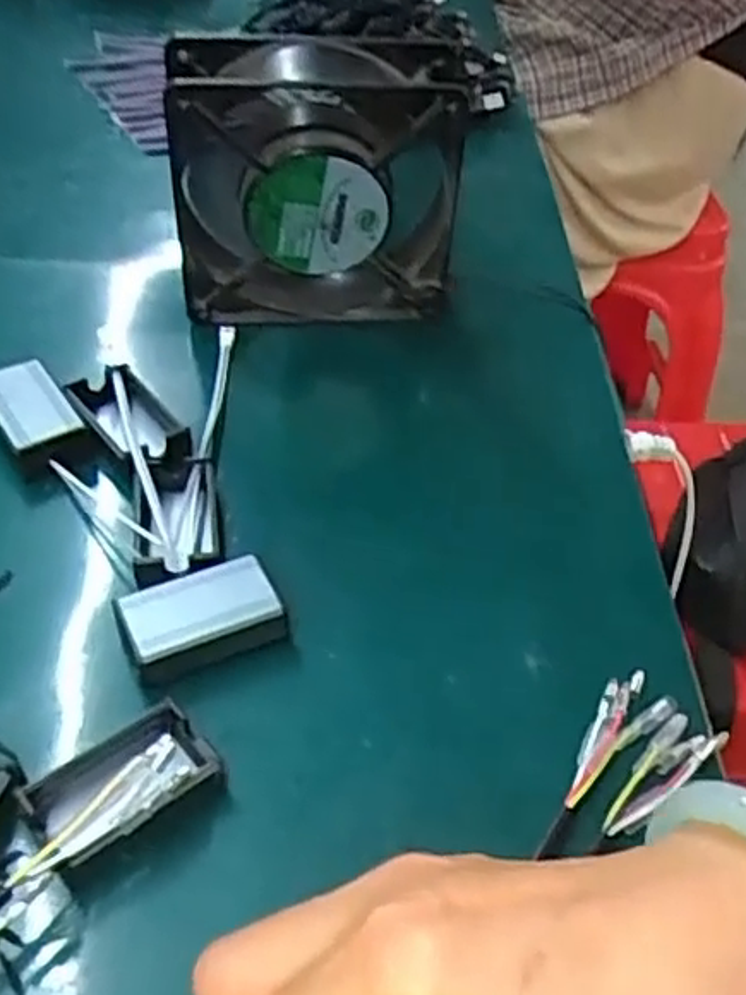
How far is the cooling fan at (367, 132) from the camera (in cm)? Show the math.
Opposite edges: (168, 155), (463, 155)
Physical size ≈ 12.9 cm
Size in pixels = 463 - 168 = 295 px
Focal length ≈ 1030 px
Depth = focal length × physical size / size in pixels = 1030 × 12.9 / 295 = 45.0 cm
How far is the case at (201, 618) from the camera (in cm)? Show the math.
Opposite edges: (125, 645), (276, 590)
Physical size ≈ 5.4 cm
Size in pixels = √((276 - 125)² + (645 - 590)²) = 161 px
Depth = focal length × physical size / size in pixels = 1030 × 5.4 / 161 = 34.5 cm
